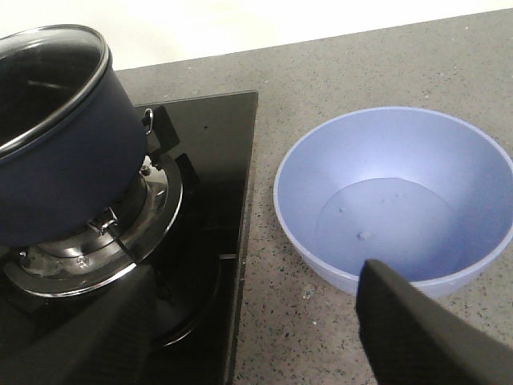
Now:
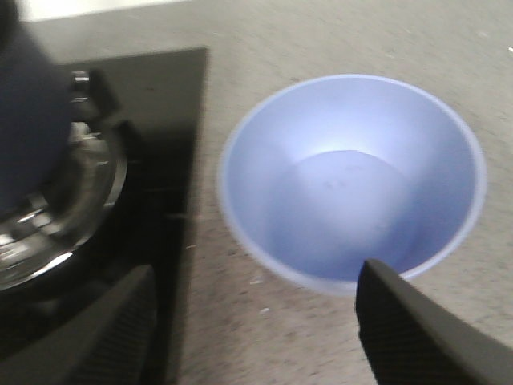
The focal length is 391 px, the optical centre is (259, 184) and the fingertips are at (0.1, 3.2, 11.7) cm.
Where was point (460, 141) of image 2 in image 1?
[499, 166]
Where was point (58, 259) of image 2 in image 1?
[123, 270]
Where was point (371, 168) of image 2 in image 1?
[413, 194]
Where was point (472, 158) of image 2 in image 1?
[511, 178]
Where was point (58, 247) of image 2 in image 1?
[124, 259]
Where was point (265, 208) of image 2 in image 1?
[314, 228]
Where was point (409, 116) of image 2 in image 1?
[447, 143]
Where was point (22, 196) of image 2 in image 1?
[101, 208]
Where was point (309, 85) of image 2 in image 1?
[351, 116]
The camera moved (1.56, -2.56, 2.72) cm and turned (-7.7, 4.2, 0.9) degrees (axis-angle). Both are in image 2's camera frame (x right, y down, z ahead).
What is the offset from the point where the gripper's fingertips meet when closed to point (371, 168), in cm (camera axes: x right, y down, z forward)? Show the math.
In image 1: (413, 194)
Lens distortion: small
Without the rotation = (413, 194) rotated by (7.7, -4.2, -0.9) degrees = (381, 140)
Shift in y = 140 - 168 = -28 px
Pixels from centre = 140 - 184 = -44 px
Depth = (focal length * move down - pixels from centre * move ahead) / shift = (391 * (-2.56) - (-44) * 2.72) / (-28) = (-1000.96 - (-119.68)) / (-28) = -881.28 / (-28) = 31.5 cm
Right of the camera = (x - centre x) * depth / focal length = (371 - 259) * 31.5 / 391 = 9.0 cm
Down from the camera = (y - centre y) * depth / focal length = (168 - 184) * 31.5 / 391 = -1.3 cm
Offset = (right, down, depth) - fingertips = (9.0, -1.3, 31.5) - (0.1, 3.2, 11.7) = (8.9, -4.5, 19.8) cm
Between the fingers? no
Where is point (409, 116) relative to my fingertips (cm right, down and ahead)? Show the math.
In image 1: (447, 143)
Lens distortion: small
Without the rotation = (447, 143) rotated by (7.7, -4.2, -0.9) degrees = (416, 88)
Shift in y = 88 - 116 = -28 px
Pixels from centre = 88 - 184 = -96 px
Depth = (focal length * move down - pixels from centre * move ahead) / shift = (391 * (-2.56) - (-96) * 2.72) / (-28) = (-1000.96 - (-261.12)) / (-28) = -739.84 / (-28) = 26.4 cm
Right of the camera ≈ 10.0 cm
Down from the camera ≈ -4.5 cm
Offset = (right, down, depth) - fingertips = (10.0, -4.5, 26.4) - (0.1, 3.2, 11.7) = (9.9, -7.7, 14.7) cm
Between the fingers? no
